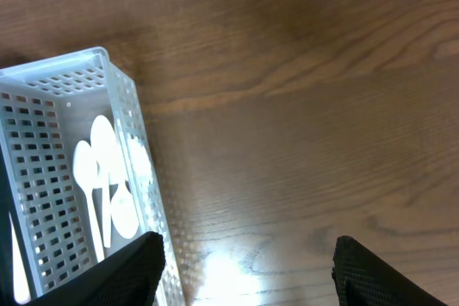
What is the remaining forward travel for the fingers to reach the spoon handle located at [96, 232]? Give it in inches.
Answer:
8.3 in
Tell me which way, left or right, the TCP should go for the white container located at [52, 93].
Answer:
Left
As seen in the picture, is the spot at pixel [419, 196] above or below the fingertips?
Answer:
Above
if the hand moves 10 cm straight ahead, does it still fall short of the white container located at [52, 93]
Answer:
Yes
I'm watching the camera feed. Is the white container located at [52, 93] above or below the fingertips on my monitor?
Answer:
Above
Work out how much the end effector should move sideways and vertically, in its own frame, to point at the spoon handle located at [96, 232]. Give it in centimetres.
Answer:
Left 19.7 cm; down 17.0 cm
